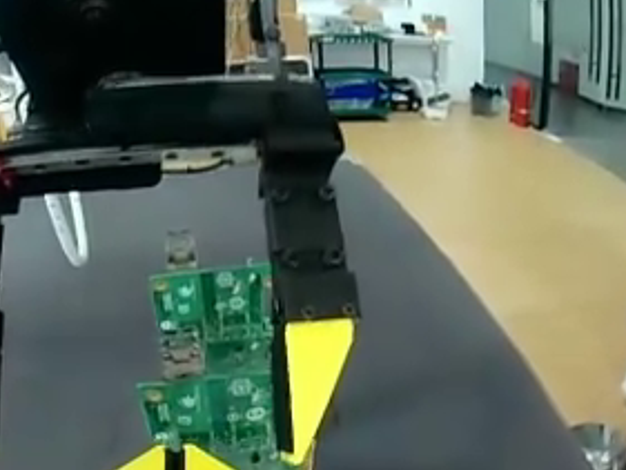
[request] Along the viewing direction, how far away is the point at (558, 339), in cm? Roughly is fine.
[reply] That's 156 centimeters.
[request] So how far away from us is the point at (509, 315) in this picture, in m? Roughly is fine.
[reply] About 1.69 meters from the camera.
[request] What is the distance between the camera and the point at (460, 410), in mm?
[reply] Roughly 331 millimeters from the viewpoint.
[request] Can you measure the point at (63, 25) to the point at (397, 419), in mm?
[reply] Around 319 millimeters.
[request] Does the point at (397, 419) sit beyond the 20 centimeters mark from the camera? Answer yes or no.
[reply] yes
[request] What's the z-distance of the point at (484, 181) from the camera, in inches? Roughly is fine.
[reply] Approximately 112 inches.
